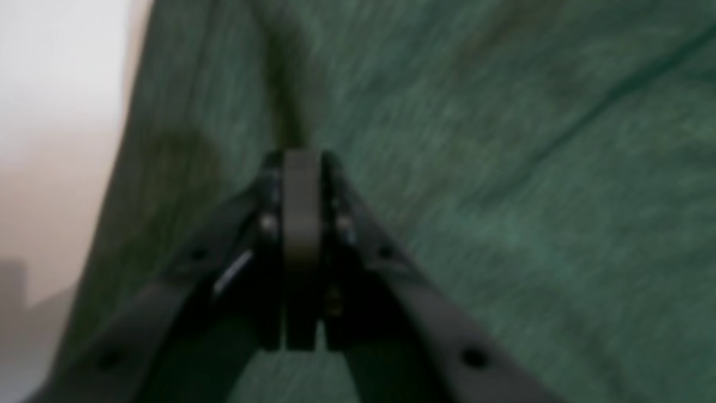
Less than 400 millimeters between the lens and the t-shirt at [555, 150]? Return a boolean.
true
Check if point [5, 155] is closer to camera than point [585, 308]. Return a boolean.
true
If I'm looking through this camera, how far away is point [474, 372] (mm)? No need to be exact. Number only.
63
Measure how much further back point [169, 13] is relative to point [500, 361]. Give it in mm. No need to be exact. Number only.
72
